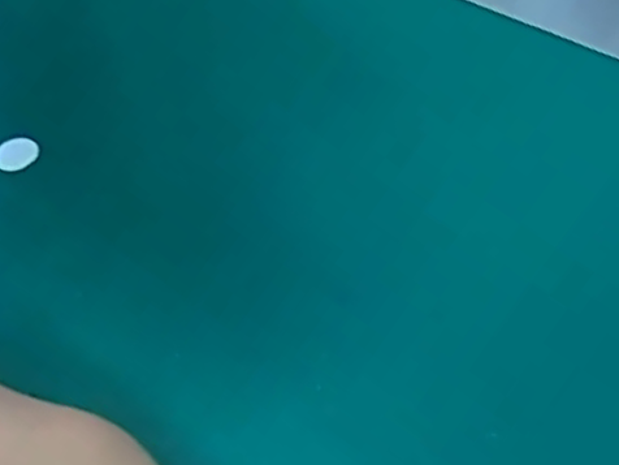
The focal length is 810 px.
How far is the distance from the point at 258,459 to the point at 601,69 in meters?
0.129

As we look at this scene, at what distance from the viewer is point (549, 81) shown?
0.690 feet

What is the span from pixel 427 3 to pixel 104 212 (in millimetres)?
104

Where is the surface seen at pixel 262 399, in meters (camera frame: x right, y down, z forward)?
(-0.011, 0.037, 0.179)

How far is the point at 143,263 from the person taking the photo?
192 mm

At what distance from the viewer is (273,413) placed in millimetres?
176

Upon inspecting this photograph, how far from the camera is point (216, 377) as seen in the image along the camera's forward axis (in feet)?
0.599

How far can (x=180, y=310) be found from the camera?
0.190 m

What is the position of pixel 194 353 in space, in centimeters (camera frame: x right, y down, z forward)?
(-2.6, 2.8, 18.5)

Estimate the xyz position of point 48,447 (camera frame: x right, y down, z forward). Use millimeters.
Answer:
(-33, 27, 102)

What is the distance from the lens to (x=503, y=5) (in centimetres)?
28.8

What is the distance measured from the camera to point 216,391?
0.180m

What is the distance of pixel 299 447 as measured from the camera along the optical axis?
0.171 m

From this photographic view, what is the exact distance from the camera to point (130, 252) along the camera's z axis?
19.3 centimetres
